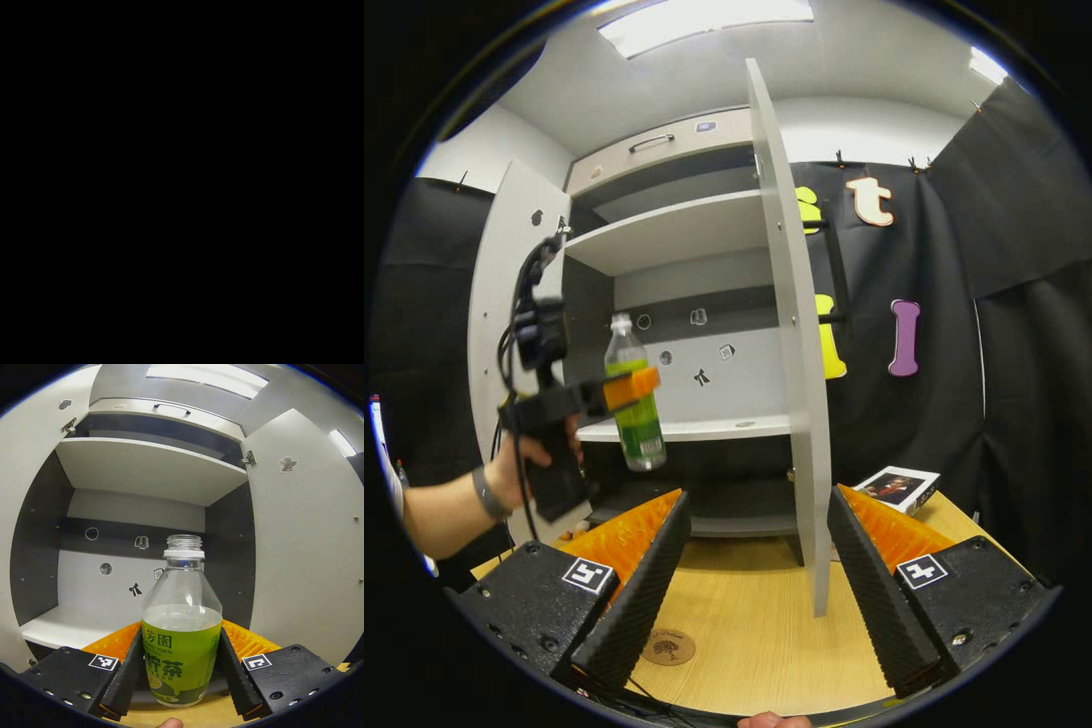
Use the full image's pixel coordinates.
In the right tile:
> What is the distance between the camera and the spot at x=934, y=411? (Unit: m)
0.993 m.
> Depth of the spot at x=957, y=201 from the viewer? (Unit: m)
1.011 m.
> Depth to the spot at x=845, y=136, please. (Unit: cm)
111.5 cm.
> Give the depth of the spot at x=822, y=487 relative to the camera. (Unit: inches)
7.5 in.
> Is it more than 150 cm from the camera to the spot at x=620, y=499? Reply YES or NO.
NO.
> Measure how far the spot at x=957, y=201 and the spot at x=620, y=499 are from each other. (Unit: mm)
1806 mm.
